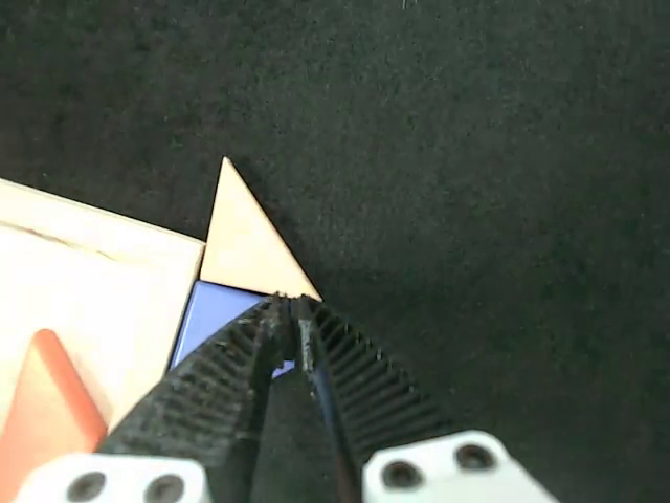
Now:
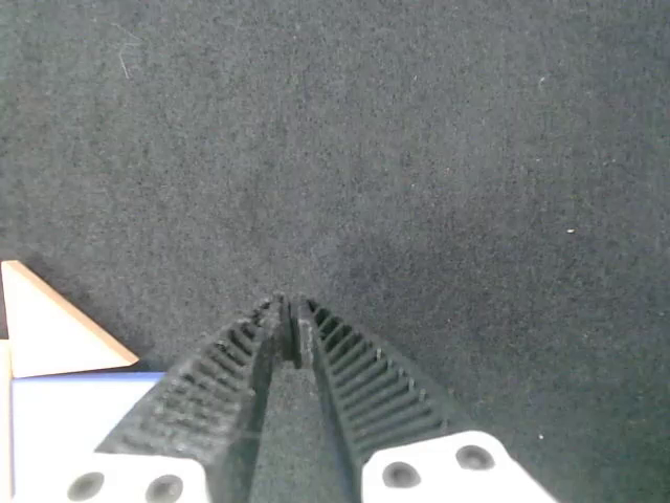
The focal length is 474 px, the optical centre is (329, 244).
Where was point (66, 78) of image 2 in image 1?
out of view
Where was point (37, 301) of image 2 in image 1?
[246, 208]
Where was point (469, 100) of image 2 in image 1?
out of view
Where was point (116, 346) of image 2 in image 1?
[306, 279]
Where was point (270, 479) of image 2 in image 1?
hidden
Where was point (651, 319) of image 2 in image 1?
out of view
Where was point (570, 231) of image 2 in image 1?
out of view
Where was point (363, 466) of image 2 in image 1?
on the gripper
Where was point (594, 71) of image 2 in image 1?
out of view
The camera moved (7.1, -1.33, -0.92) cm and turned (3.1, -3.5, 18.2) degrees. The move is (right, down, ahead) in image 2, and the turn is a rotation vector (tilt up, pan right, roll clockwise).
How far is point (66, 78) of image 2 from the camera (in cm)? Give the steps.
Same point in image 1: out of view, so can't triangulate
Estimated depth ≈ 14.9 cm
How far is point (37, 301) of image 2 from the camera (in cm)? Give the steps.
Same point in image 1: (246, 208)
Lens distortion: small
With the camera's turn undone = (246, 208) rotated by (-3.1, 3.5, -18.2) degrees = (272, 256)
Parallax in x = 272 − 37 = 235 px
Pixels from centre = 272 − 329 = -57 px
Depth = (focal length × move right − pixels from centre × move ahead) ÷ parallax = (474 × 7.1 − (-57) × (-0.92)) ÷ 235 = (3365.4 − 52.44) ÷ 235 = 3312.96 ÷ 235 = 14.1 cm
